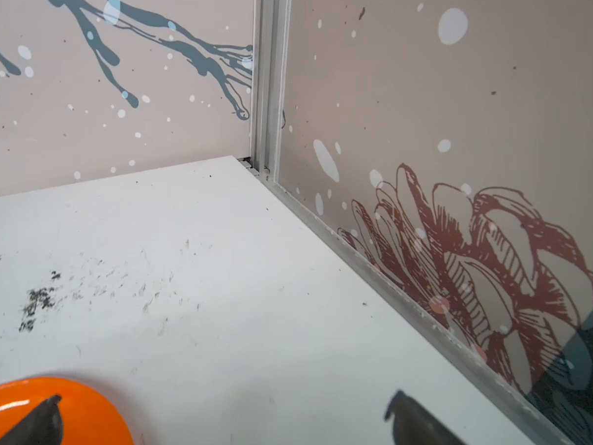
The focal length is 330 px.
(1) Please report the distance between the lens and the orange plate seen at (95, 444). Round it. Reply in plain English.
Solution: 17 cm or so.
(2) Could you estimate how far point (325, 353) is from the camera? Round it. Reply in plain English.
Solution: Around 26 cm.
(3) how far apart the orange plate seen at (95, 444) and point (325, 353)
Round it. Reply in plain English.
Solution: I get 16 cm.
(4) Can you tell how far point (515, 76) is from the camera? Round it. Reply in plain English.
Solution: Maybe 26 cm.
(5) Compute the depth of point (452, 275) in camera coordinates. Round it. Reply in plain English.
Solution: 34 cm or so.
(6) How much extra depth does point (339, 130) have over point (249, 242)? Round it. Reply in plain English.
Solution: By about 6 cm.
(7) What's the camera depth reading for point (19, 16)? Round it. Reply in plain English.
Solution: Roughly 32 cm from the viewpoint.
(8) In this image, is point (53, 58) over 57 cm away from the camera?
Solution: nope
